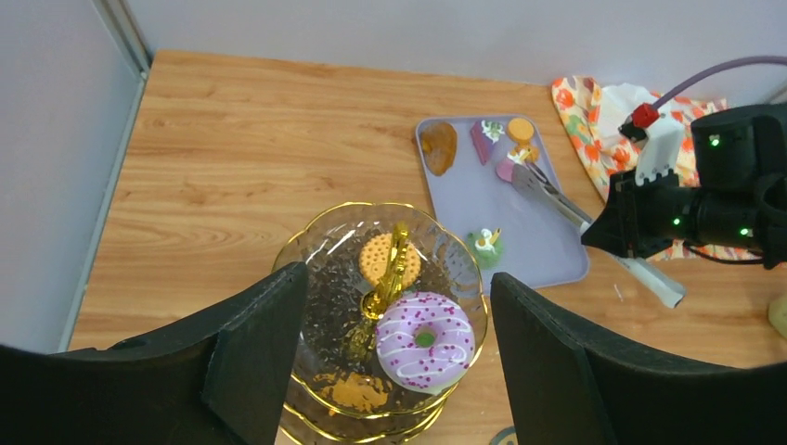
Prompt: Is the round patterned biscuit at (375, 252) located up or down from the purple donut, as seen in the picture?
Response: Up.

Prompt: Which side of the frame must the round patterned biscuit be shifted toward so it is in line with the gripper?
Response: Right.

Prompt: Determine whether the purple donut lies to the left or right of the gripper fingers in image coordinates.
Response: Right.

